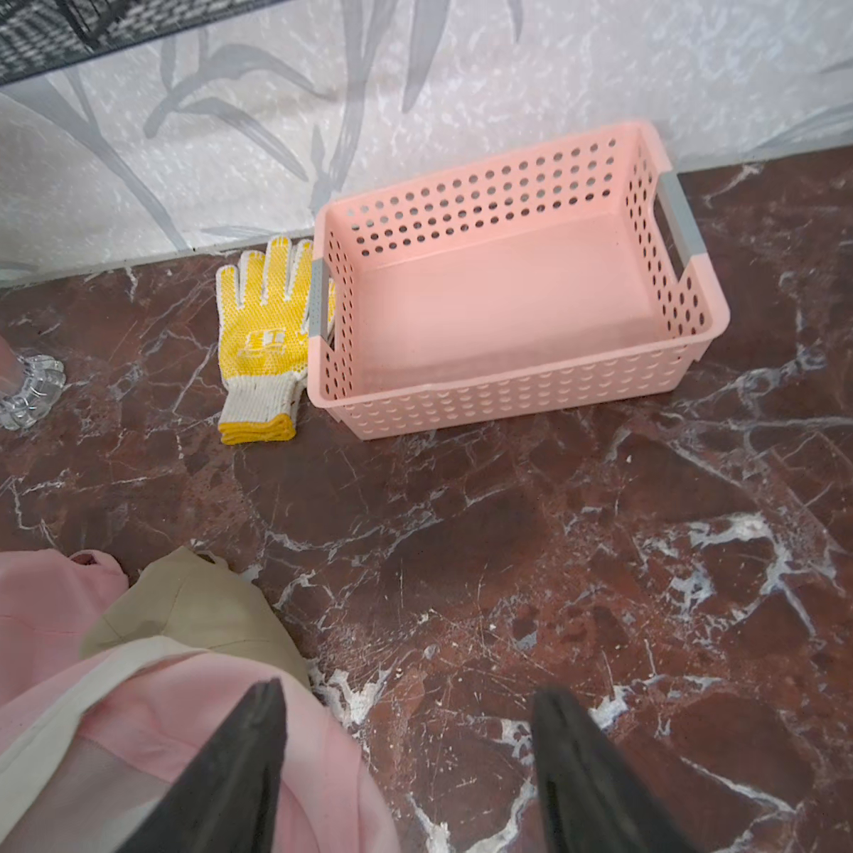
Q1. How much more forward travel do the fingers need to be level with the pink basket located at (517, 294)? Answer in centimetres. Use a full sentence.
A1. In the pointing direction, the distance still to close between the jaws and the pink basket is 39.9cm.

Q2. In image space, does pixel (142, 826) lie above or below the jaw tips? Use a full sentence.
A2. In the photo, pixel (142, 826) is below the jaw tips.

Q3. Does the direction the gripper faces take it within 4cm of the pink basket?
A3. no

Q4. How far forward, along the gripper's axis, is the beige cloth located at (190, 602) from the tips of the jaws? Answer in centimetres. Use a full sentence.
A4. In the gripper's forward direction, the gap from the tips to the beige cloth located at (190, 602) measures 18.3cm.

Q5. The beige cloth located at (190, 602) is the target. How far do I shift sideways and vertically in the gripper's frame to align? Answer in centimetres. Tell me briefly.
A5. Go 15.0cm left and 15.9cm down.

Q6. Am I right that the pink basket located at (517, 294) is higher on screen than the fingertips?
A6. Yes.

